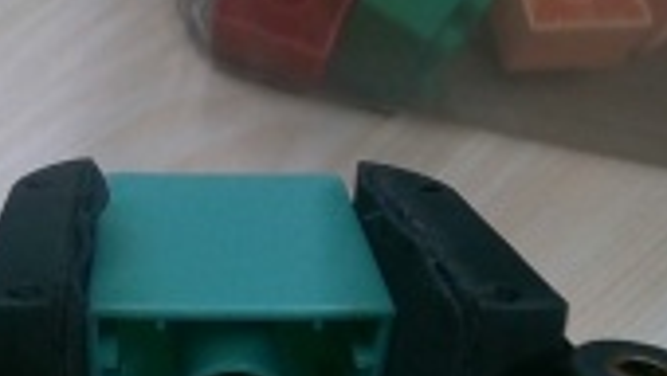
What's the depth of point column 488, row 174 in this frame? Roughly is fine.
Approx. 0.24 m.
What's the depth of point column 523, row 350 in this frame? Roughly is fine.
Approx. 0.07 m.
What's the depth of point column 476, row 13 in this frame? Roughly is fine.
Approx. 0.20 m.
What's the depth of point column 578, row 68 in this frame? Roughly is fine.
Approx. 0.21 m.
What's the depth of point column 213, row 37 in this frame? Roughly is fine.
Approx. 0.22 m.
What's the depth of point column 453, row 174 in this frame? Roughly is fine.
Approx. 0.24 m.
